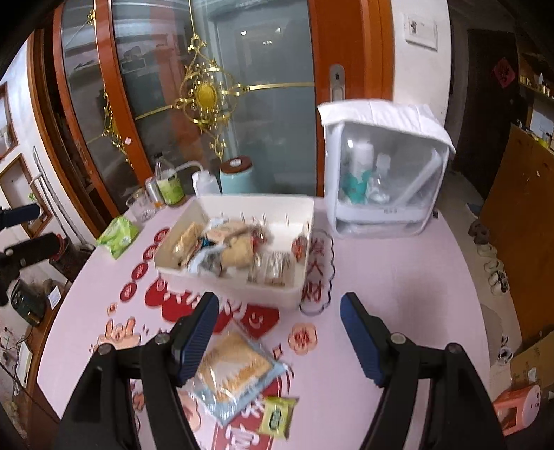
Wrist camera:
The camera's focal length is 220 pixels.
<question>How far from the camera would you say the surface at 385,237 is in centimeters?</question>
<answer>About 48.3 centimeters from the camera.</answer>
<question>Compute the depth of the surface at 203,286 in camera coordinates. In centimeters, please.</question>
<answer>38.3 centimeters or so.</answer>
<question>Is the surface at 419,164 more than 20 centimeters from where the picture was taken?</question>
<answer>yes</answer>
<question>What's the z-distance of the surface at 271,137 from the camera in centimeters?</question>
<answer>It's roughly 58.4 centimeters from the lens.</answer>
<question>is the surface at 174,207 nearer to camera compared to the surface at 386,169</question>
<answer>no</answer>
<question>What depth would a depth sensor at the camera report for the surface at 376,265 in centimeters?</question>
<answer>43.4 centimeters, roughly.</answer>
